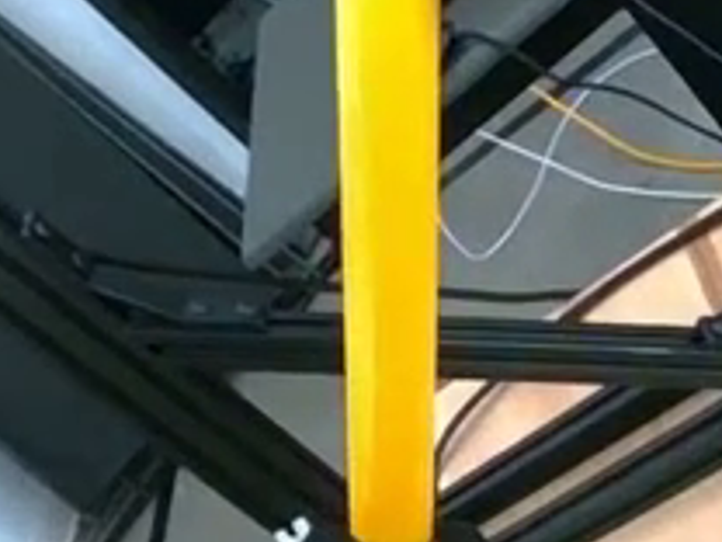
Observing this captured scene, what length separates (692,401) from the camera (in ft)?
1.801

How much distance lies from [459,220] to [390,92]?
275.1cm

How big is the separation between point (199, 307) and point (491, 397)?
0.805ft

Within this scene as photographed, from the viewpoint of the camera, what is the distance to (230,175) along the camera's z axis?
333.6 centimetres

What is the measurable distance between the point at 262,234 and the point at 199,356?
49.2 cm

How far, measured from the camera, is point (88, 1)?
3.351 m

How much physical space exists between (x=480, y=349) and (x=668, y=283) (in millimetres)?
191

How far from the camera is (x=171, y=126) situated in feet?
10.775

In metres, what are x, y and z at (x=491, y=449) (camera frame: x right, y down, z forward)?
(0.073, 0.102, 0.637)

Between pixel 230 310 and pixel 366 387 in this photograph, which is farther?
pixel 230 310

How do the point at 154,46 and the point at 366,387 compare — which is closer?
the point at 366,387

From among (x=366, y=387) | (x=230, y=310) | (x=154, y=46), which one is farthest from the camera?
(x=154, y=46)

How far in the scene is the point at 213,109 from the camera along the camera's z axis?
11.507 feet

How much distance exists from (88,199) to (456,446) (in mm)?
2452

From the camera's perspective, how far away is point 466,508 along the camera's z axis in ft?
1.988

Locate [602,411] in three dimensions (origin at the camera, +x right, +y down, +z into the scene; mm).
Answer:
(122, 72, 575)

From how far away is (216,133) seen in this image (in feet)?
11.319

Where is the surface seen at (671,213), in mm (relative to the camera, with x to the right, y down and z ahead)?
(583, -103, 2185)

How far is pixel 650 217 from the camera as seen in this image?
7.299 feet

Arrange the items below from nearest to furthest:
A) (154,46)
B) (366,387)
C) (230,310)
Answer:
1. (366,387)
2. (230,310)
3. (154,46)

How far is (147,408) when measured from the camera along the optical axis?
1.627ft
